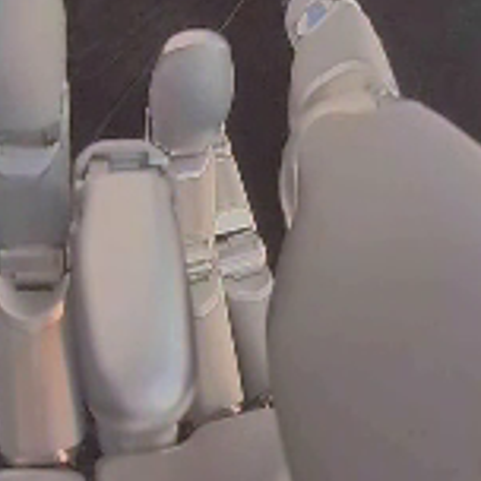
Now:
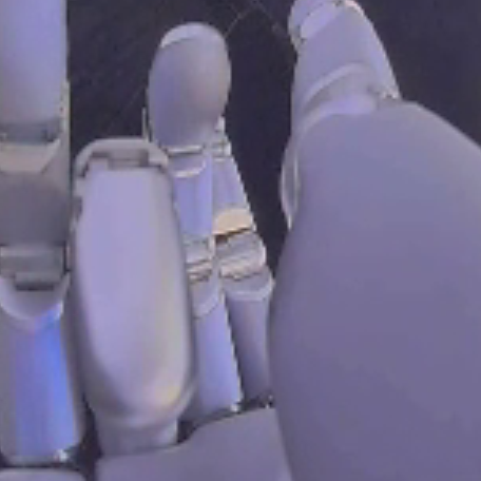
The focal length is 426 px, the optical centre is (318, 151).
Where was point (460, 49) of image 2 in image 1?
[467, 28]
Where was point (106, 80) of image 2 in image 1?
[118, 53]
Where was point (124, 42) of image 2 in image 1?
[137, 16]
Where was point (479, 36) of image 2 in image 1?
out of view
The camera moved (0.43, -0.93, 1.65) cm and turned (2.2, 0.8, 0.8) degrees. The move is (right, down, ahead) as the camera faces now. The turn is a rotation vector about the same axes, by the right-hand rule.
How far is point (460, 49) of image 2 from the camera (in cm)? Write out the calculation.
In image 1: (467, 28)
Lens distortion: too large to triangulate
Depth by eye ≈ 106.4 cm
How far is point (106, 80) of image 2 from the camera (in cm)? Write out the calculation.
In image 1: (118, 53)
Lens distortion: too large to triangulate
Depth by eye ≈ 72.8 cm
